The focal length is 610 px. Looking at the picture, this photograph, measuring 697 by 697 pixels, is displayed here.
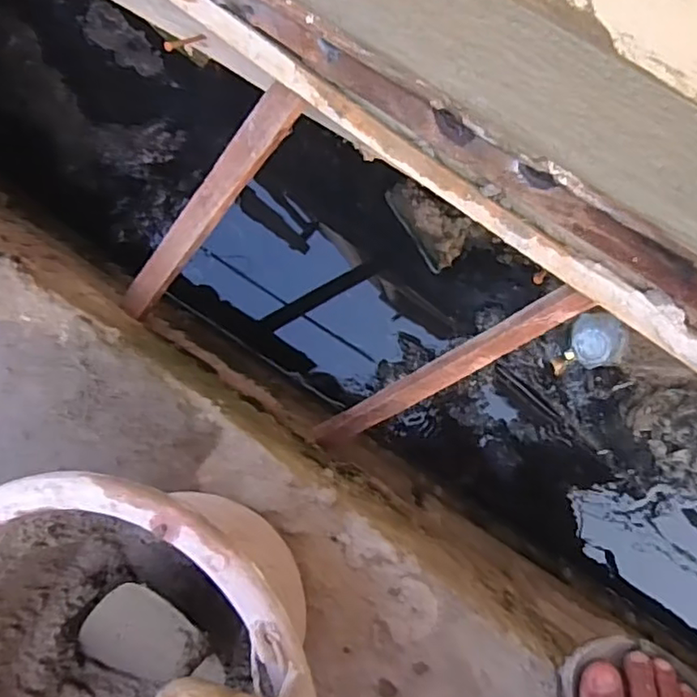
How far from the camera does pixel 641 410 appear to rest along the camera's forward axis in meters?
0.780

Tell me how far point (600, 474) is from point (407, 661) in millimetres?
441

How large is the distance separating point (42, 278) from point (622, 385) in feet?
2.201

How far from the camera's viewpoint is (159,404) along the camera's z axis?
0.496m

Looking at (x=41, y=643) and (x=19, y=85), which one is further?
(x=19, y=85)

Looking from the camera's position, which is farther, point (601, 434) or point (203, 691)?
point (601, 434)

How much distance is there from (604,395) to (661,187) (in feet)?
1.571

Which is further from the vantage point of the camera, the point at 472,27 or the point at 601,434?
the point at 601,434

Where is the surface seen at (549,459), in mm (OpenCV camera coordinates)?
(263, 145, 798)

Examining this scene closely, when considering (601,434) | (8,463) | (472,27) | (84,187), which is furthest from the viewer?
(84,187)

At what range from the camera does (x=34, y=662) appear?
1.401 feet

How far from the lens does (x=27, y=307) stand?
1.666 ft

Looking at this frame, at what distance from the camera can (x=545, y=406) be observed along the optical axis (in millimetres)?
797

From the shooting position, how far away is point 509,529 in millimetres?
769

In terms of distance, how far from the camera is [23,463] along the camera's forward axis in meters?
0.510

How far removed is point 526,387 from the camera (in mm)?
798

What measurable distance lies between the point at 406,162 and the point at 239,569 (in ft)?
0.891

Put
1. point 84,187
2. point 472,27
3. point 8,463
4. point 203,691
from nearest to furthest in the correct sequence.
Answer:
point 203,691 < point 472,27 < point 8,463 < point 84,187

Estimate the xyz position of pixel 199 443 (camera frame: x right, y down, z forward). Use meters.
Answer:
(-0.115, 0.074, 0.489)

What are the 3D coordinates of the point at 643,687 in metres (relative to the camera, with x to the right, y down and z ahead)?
(0.205, 0.235, 0.426)

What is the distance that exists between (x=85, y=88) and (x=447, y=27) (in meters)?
0.677

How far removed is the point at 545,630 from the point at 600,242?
1.054 ft

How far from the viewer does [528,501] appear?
798 mm
